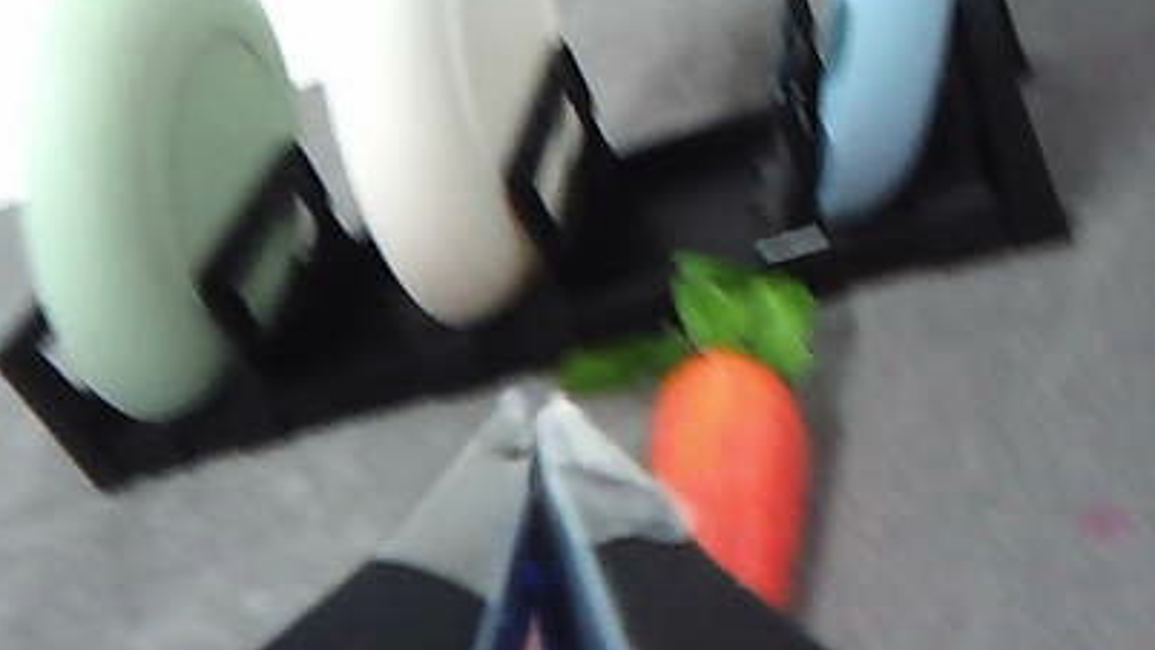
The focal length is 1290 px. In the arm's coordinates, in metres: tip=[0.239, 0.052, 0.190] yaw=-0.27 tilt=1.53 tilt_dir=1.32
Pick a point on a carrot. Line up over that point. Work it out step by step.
Carrot: pixel (736, 458)
Going straight down, the gripper lands: below the picture
Offset right in the picture ≈ 0.000 m
Offset up in the picture ≈ 0.170 m
Picture right, in the arm's axes = (cos(yaw), sin(yaw)) = (cos(-0.27), sin(-0.27)) = (0.964, -0.267)
Picture up, in the arm's axes = (-sin(yaw), cos(yaw)) = (0.267, 0.964)
Move = offset right · picture right + offset up · picture up = 0.000 · (0.964, -0.267) + 0.170 · (0.267, 0.964) = (0.045, 0.164) m
Target = tip + move = (0.239, 0.052) + (0.045, 0.164) = (0.284, 0.216) m
Distance to move = √(0.045² + 0.164²) = 0.170 m
Lined up before moving (within 0.02 m)? 0.170 ≥ 0.02, so no
